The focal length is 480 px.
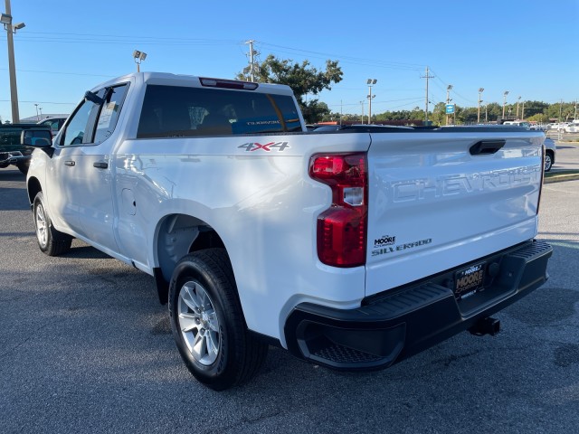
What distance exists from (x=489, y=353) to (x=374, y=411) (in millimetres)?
1209

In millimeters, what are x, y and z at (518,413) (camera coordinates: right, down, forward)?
(1323, 1135, 2756)

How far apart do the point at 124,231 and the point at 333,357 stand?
7.48 ft

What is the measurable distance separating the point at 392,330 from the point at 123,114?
2918 millimetres

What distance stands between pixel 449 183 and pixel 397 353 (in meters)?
0.95

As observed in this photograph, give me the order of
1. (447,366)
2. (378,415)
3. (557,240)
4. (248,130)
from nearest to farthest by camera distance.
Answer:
(378,415) < (447,366) < (248,130) < (557,240)

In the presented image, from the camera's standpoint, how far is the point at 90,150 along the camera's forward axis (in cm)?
430

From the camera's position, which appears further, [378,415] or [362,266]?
[378,415]

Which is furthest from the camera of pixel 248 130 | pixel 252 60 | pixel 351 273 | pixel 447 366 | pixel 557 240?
pixel 252 60

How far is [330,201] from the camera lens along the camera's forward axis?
217 cm

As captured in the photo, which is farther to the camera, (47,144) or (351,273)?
(47,144)

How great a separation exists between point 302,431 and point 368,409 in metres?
0.45

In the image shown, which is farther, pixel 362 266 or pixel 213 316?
pixel 213 316

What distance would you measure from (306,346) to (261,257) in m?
0.50

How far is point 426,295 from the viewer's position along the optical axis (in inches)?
94.3

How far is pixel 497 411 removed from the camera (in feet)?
9.14

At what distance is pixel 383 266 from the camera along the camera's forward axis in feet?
7.55

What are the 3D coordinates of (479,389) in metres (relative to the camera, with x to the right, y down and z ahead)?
(1.21, 1.09, 3.04)

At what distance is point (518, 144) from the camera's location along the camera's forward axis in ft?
10.2

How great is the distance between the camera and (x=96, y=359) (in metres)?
3.44

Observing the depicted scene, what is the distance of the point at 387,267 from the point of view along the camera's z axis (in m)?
2.32

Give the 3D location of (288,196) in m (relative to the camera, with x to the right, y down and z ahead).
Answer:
(-0.01, -0.10, 2.28)

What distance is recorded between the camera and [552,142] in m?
14.8
